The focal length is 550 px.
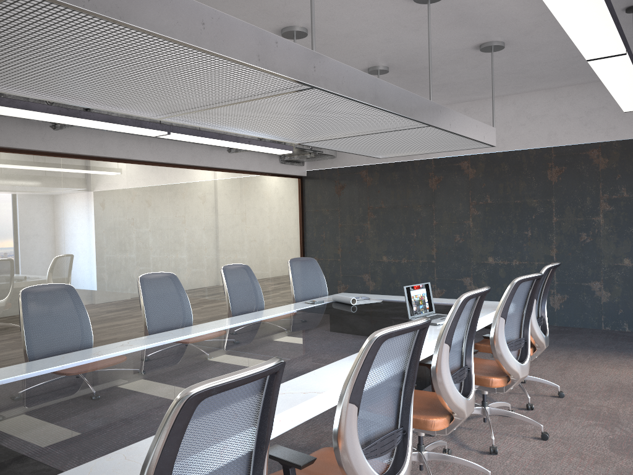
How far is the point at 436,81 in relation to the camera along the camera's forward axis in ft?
23.5

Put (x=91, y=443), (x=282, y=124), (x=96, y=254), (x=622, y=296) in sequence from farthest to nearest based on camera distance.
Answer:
(x=622, y=296), (x=96, y=254), (x=282, y=124), (x=91, y=443)

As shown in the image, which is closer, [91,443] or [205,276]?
[91,443]

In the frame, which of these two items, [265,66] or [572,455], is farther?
[572,455]

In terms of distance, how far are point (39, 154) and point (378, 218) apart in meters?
5.28

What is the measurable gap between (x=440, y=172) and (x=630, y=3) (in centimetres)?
418

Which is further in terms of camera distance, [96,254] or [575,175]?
[575,175]

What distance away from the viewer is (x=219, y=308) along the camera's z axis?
334 inches

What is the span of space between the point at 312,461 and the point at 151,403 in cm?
83

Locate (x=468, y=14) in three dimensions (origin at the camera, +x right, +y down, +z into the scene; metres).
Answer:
(1.35, -1.97, 4.85)

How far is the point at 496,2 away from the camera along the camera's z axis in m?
4.59

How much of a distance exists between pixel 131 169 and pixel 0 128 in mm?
1728

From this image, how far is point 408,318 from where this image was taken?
4.45m

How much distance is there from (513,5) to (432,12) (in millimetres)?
678

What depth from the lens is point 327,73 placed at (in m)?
3.12

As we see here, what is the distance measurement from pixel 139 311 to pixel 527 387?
486cm

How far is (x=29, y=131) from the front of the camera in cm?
597

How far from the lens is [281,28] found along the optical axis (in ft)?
16.6

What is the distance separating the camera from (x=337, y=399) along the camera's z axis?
2.64 m

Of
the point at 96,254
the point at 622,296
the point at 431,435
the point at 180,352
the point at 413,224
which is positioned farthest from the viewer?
the point at 413,224

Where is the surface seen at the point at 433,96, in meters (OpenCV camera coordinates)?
(1.71, -2.05, 8.00)

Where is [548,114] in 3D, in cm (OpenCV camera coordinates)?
(328, -174, 776)

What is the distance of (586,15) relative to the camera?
2.50 m
